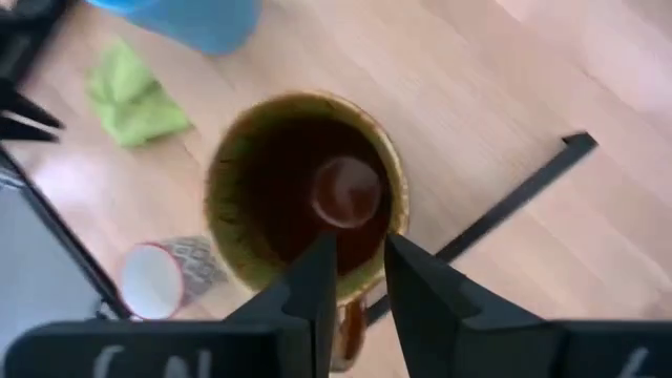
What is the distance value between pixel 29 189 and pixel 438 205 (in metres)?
0.633

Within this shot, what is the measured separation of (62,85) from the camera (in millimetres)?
513

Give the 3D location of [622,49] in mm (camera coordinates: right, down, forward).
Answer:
(286, -138, 335)

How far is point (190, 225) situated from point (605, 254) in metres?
0.490

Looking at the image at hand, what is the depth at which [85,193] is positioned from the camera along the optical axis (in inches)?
20.10

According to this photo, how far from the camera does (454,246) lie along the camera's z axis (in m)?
0.213

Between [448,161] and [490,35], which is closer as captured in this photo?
[448,161]

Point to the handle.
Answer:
[352,326]

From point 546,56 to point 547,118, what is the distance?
0.064 m

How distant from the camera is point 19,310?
0.551m

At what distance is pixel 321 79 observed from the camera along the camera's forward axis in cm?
26.3

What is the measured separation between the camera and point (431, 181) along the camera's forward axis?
0.808 feet

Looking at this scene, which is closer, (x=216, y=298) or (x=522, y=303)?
(x=522, y=303)

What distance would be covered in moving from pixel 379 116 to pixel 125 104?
37.2cm

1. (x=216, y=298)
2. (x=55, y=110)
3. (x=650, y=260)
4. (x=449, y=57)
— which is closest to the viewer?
(x=449, y=57)

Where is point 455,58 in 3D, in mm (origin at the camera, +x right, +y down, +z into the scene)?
(85, -92, 239)

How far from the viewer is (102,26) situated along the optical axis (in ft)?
1.611

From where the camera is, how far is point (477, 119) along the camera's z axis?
237mm
